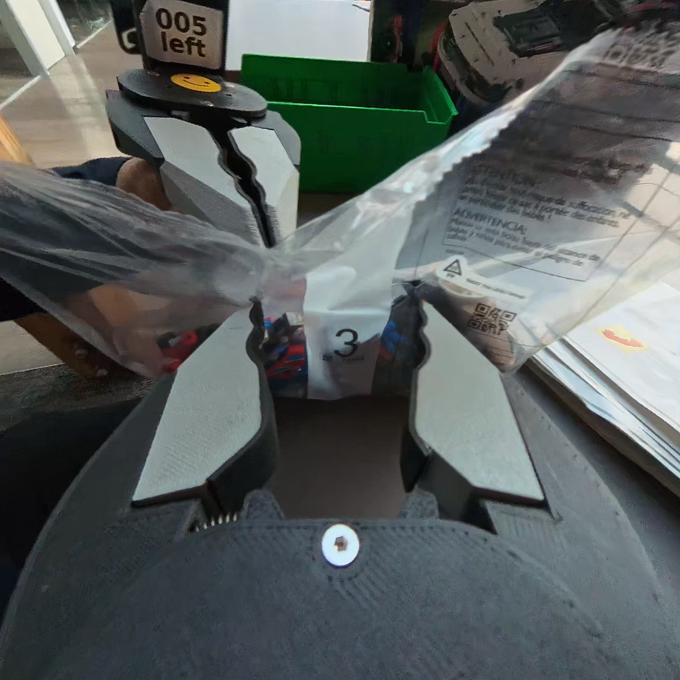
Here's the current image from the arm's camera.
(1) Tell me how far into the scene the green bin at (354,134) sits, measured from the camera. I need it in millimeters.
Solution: 345 millimeters
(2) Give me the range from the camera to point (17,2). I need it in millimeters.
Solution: 2766 millimeters
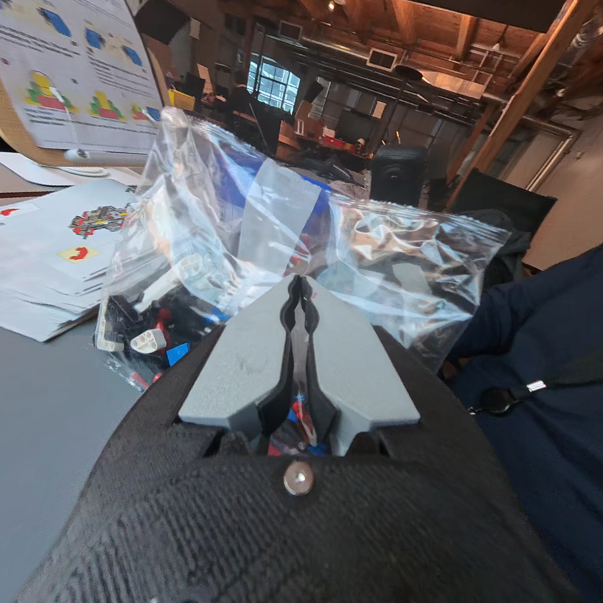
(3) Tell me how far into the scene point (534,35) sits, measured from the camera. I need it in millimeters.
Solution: 4470 millimeters
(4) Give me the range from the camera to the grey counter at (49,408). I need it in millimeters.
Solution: 183 millimeters
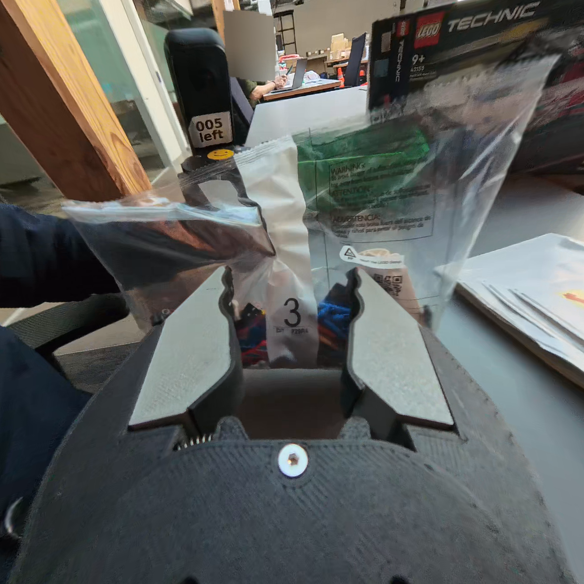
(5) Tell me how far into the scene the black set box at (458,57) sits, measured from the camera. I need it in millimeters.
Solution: 436 millimeters
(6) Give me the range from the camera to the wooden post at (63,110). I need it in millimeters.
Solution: 569 millimeters
